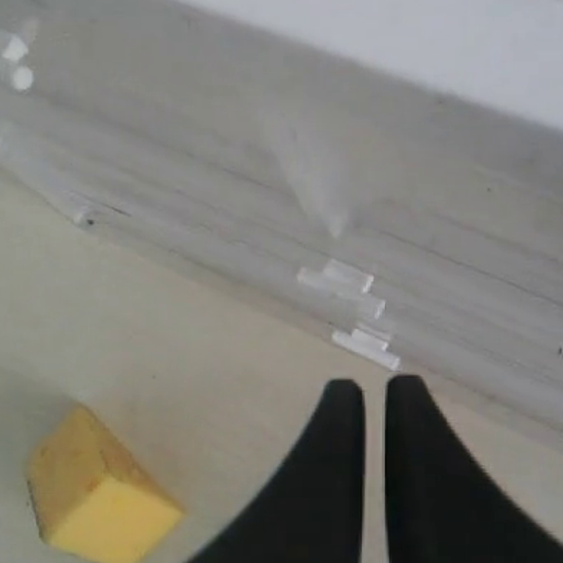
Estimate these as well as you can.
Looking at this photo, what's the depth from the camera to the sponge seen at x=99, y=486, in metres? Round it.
In this image, the depth of the sponge seen at x=99, y=486 is roughly 0.27 metres.
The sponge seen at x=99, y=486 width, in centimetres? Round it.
Measured across, the sponge seen at x=99, y=486 comes to 7 centimetres.
